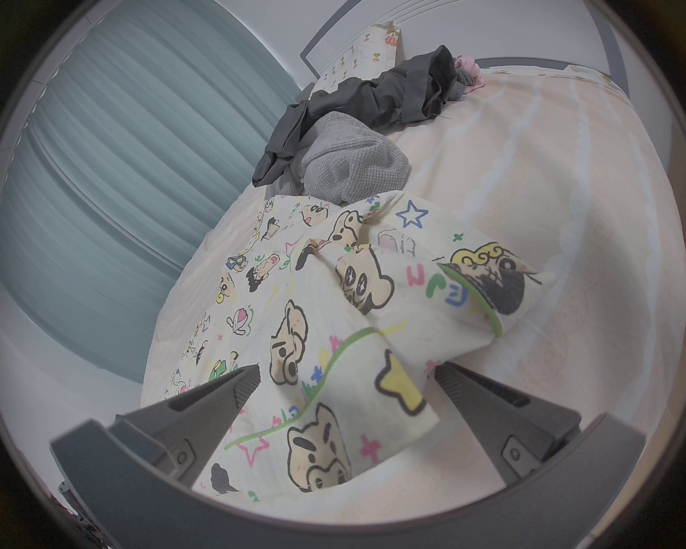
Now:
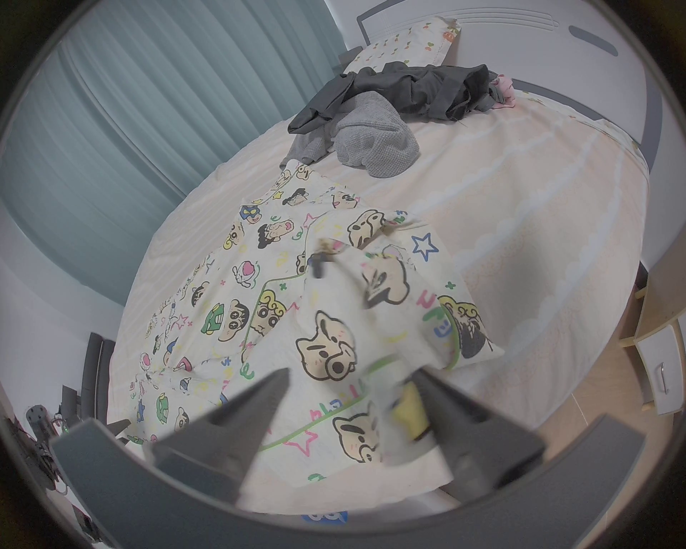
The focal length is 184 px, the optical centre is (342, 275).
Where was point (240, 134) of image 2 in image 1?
[223, 197]
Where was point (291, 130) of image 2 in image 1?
[256, 183]
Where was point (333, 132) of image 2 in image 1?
[300, 171]
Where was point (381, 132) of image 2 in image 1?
[355, 152]
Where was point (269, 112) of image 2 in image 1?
[245, 171]
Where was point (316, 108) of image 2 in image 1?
[273, 150]
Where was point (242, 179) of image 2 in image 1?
[225, 246]
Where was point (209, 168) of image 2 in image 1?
[200, 237]
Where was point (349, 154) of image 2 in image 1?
[324, 193]
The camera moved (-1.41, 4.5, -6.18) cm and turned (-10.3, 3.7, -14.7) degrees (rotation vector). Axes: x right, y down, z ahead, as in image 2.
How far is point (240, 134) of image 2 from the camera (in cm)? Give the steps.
Match in image 1: (223, 197)
Lens distortion: too large to triangulate
Estimated depth ≈ 104.4 cm
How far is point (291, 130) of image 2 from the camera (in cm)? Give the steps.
Match in image 1: (256, 183)
Lens distortion: too large to triangulate
Estimated depth ≈ 31.2 cm
